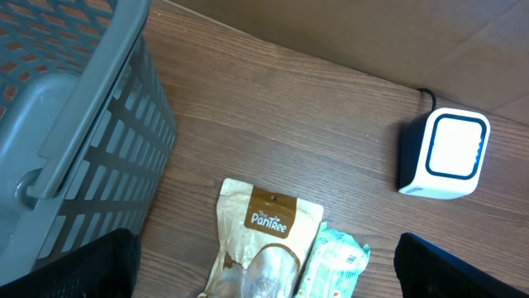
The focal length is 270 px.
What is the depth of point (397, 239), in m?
0.404
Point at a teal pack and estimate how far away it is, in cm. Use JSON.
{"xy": [339, 259], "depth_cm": 37.3}
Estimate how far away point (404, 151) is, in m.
0.419
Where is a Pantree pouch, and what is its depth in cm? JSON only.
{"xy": [269, 220], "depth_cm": 36.8}
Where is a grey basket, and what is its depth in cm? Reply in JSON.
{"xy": [88, 125], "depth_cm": 14.9}
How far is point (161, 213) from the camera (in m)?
0.392
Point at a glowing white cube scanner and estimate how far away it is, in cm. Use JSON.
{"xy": [445, 139], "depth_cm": 35.9}
